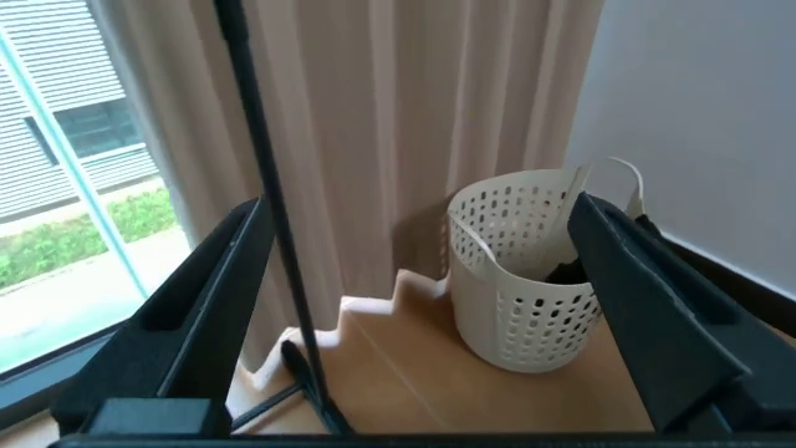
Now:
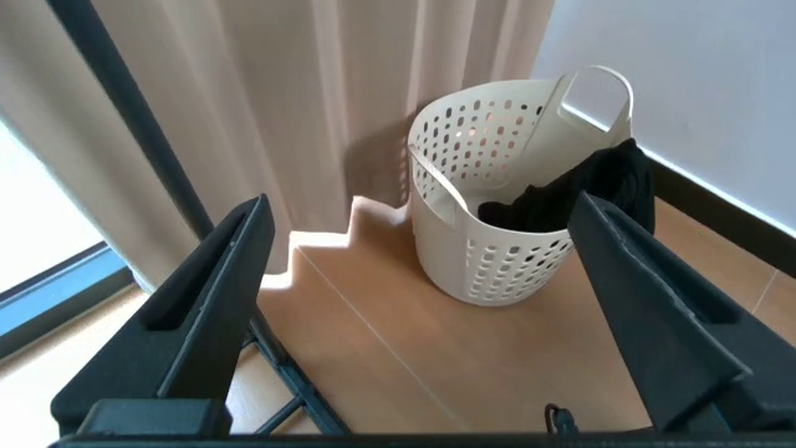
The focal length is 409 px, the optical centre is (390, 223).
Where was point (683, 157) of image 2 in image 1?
[708, 243]
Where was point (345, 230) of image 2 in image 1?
[389, 297]
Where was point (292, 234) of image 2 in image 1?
[344, 298]
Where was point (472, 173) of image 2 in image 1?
[506, 252]
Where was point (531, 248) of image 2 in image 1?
[555, 301]
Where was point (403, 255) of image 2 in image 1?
[443, 325]
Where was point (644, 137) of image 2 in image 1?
[669, 225]
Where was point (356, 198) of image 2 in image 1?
[401, 271]
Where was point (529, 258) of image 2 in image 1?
[554, 313]
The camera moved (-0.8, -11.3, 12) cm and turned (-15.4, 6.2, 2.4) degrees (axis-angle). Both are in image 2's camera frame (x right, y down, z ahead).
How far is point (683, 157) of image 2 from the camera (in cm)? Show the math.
Same point in image 1: (708, 243)
Lens distortion: too large to triangulate
Depth by eye ≈ 102.1 cm
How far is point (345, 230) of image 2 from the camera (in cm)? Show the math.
Same point in image 1: (389, 297)
Lens distortion: small
Corrected for the turn = (389, 297) rotated by (15.4, -6.2, -2.4) degrees = (345, 187)
Shift in y = 187 - 230 = -43 px
Pixels from centre = 187 - 223 = -36 px
Depth = (focal length · move down - pixels from centre · move ahead) / shift = (409 · (-11.3) - (-36) · 12) / (-43) = (-4621.7 - (-432)) / (-43) = -4189.7 / (-43) = 97.4 cm
